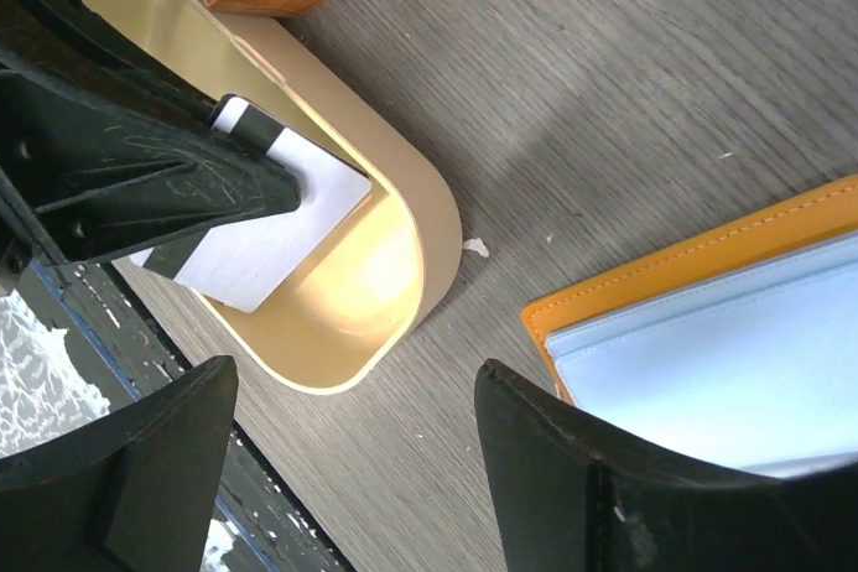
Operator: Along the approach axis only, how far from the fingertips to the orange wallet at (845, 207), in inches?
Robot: The axial distance from the jaws to the orange wallet at (845, 207) is 1.0in.
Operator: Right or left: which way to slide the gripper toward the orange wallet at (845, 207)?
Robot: Relative to the gripper, the orange wallet at (845, 207) is on the right.
